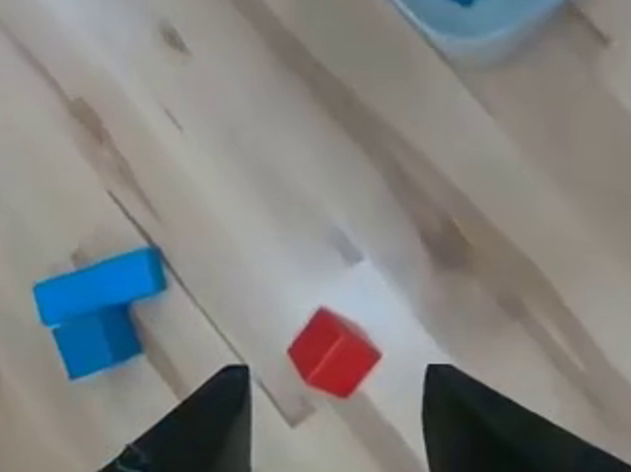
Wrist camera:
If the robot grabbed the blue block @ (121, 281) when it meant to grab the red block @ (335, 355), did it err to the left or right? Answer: left
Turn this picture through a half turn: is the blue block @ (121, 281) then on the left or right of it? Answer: right
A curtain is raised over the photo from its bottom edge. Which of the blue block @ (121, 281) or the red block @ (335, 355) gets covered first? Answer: the red block
